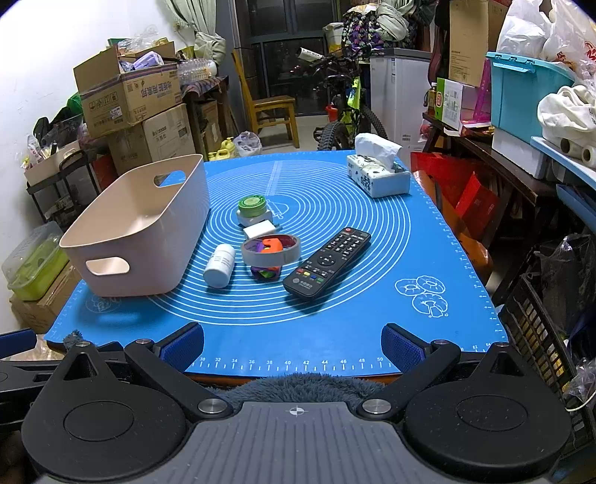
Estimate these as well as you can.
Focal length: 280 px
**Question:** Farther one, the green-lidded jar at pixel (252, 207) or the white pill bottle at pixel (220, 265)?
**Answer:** The green-lidded jar

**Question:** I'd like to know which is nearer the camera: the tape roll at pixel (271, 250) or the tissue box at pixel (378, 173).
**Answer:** The tape roll

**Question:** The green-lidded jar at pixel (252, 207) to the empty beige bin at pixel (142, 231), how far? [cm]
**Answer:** 20.1 centimeters

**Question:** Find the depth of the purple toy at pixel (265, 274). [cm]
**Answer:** 37.3 centimeters

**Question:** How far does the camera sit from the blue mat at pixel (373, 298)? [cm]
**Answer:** 33.7 centimeters

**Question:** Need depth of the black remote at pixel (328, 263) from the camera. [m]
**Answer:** 0.362 meters

